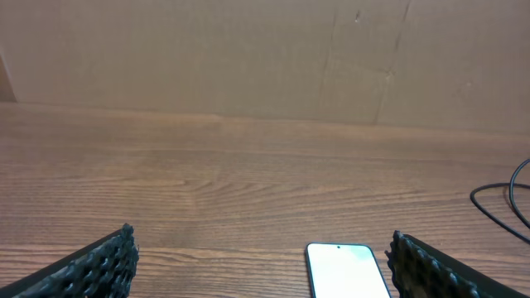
Q1. How far should the hand move laterally to line up with the phone?
A1. right 8.3 centimetres

Q2. How much does the wrist need to advance for the fingertips to be even with the phone?
A2. 12.3 centimetres

Q3. I'd like to know the vertical offset, gripper frame, from my fingers' line to the phone.
A3. down 16.6 centimetres

